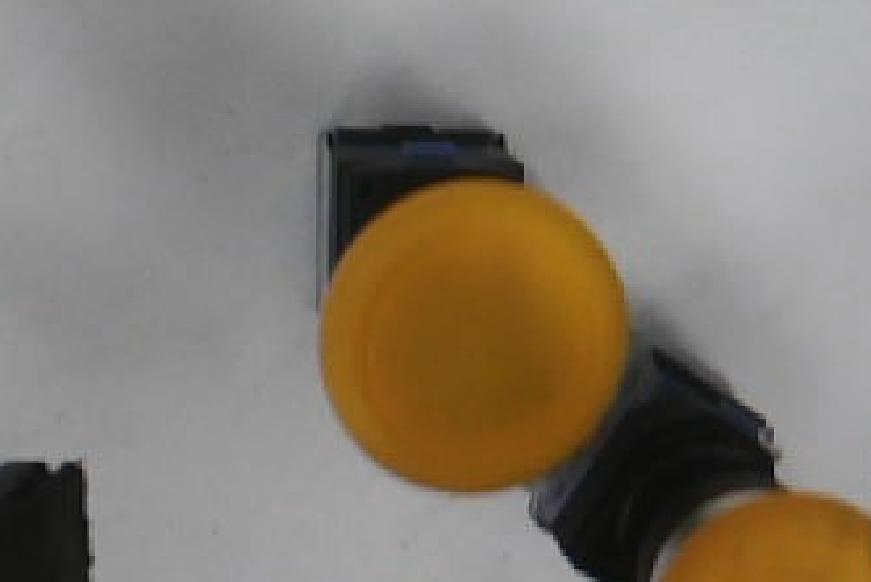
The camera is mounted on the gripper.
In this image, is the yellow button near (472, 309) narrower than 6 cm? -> yes
